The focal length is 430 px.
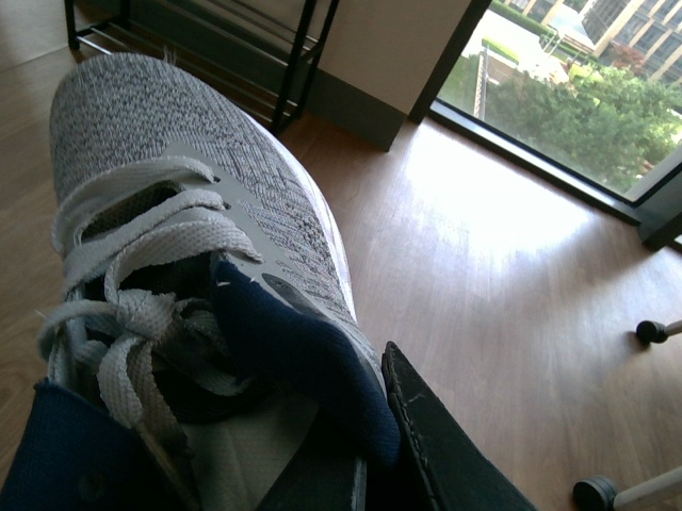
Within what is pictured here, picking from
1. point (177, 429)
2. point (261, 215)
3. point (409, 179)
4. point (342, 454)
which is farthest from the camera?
point (409, 179)

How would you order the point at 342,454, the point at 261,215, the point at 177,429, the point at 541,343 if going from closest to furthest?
the point at 342,454, the point at 177,429, the point at 261,215, the point at 541,343

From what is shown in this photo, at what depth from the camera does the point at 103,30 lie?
1027 mm

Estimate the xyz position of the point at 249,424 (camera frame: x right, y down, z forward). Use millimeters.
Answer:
(-20, 35, 91)

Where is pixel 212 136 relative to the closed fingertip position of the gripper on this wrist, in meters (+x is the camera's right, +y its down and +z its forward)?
(-0.054, -0.067, 0.051)

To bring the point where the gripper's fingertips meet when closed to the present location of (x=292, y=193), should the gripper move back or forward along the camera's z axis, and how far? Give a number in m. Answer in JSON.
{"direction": "forward", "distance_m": 0.048}

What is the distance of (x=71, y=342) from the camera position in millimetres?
91

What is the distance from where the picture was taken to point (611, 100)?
133.2 cm

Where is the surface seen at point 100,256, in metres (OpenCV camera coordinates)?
(-0.057, -0.001, 0.100)

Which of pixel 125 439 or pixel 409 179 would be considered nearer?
pixel 125 439

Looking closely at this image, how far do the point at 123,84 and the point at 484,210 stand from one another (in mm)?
1086

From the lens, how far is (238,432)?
91 millimetres

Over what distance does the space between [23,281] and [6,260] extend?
0.04 m

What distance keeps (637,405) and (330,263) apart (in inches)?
39.26

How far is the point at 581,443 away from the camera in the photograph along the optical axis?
742 millimetres

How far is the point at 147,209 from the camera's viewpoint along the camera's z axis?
0.399 ft

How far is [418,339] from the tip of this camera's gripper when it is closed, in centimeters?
66.8

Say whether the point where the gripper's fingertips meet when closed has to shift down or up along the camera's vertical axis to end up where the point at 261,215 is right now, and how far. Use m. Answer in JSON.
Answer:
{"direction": "up", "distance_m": 0.036}

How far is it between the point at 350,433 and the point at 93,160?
126 mm

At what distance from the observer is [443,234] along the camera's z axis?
0.99 m

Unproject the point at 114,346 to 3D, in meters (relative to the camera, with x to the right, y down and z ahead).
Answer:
(-0.046, 0.018, 0.086)

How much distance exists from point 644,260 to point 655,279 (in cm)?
8.2

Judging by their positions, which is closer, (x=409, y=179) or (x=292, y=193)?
(x=292, y=193)

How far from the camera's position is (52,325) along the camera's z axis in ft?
0.30

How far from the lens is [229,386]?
93mm

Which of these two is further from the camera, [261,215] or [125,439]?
[261,215]

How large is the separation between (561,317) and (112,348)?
1.03 metres
